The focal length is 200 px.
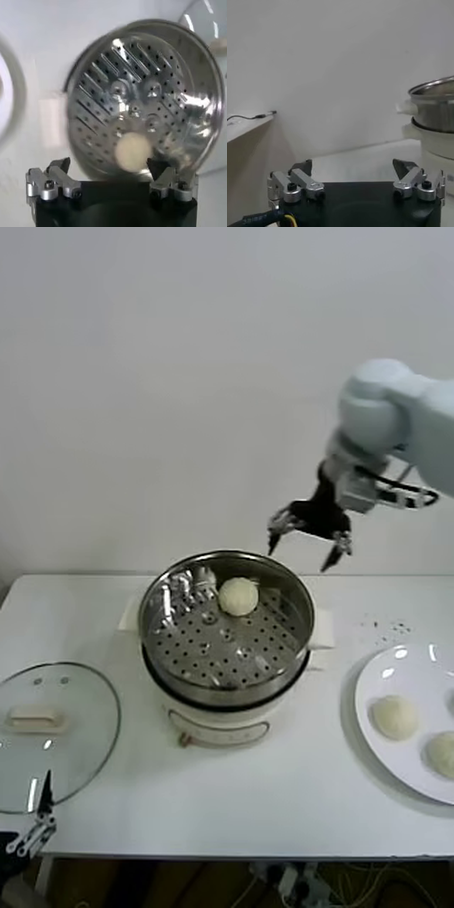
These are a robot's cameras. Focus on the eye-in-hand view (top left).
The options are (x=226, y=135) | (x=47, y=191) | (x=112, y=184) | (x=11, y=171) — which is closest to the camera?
(x=47, y=191)

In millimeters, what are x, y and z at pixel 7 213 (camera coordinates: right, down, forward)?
(-259, 245, 473)

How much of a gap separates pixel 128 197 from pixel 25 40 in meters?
0.432

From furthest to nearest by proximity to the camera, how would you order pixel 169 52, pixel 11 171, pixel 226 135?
pixel 226 135
pixel 11 171
pixel 169 52

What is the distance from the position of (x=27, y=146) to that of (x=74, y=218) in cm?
39.3

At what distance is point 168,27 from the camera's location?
36.4 cm

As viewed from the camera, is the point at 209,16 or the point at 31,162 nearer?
the point at 31,162

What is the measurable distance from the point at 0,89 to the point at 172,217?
434 mm

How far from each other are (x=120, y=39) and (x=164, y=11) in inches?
10.10

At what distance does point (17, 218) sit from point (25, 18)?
48.0 centimetres

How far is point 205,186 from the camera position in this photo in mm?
607

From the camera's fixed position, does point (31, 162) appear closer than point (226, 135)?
Yes

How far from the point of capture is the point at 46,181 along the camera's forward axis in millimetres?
150

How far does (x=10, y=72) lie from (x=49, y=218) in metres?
0.404

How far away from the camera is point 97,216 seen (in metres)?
0.126

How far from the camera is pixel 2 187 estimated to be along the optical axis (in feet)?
1.516

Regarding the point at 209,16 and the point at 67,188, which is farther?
the point at 209,16

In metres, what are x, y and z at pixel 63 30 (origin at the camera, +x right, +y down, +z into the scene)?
(-0.119, -0.199, 0.476)

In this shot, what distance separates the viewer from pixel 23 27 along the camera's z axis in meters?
0.443

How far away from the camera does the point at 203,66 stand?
0.410m

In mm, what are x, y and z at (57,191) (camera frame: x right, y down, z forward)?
(-41, 57, 145)

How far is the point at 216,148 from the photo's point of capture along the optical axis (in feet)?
2.328

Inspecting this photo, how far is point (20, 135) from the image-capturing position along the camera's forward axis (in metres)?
0.461
